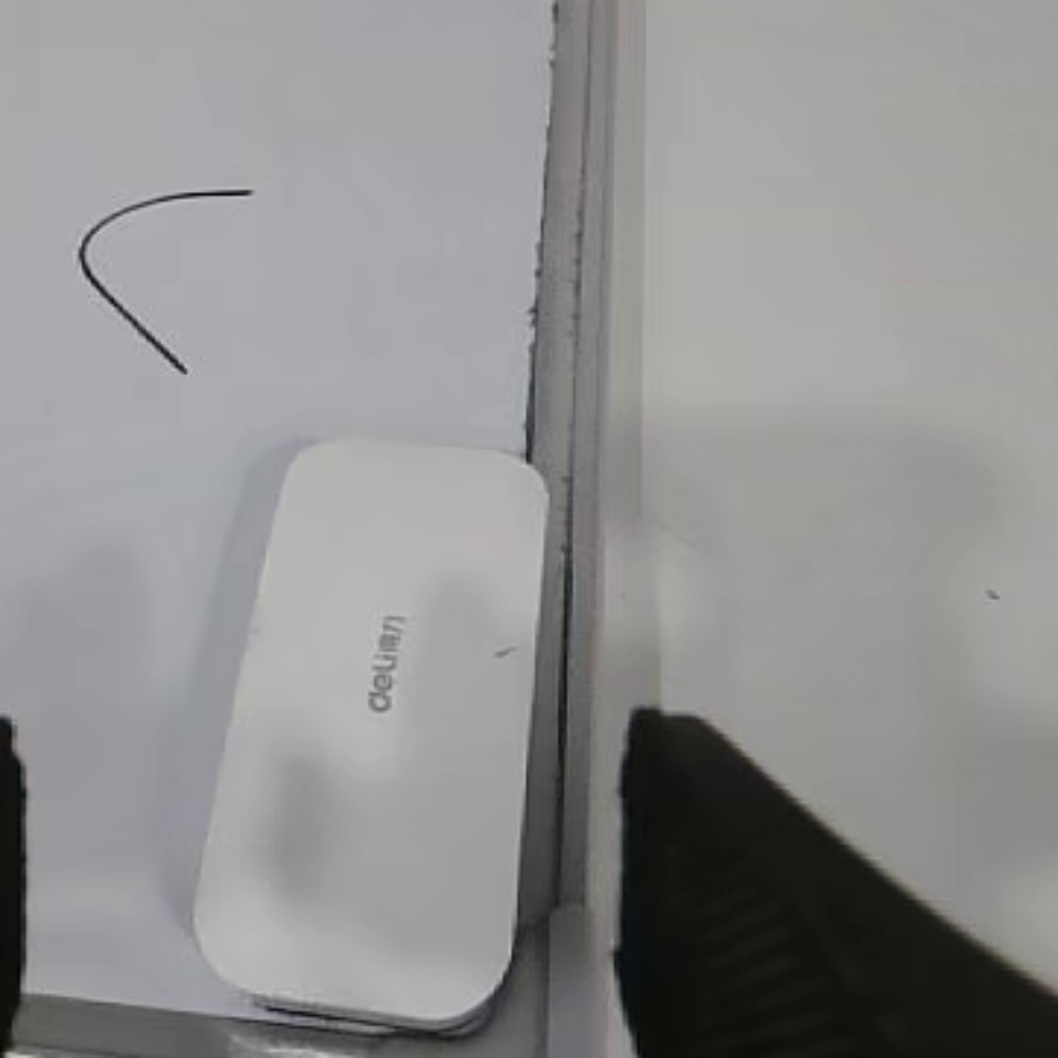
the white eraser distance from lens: 29 cm
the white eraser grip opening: 6 cm
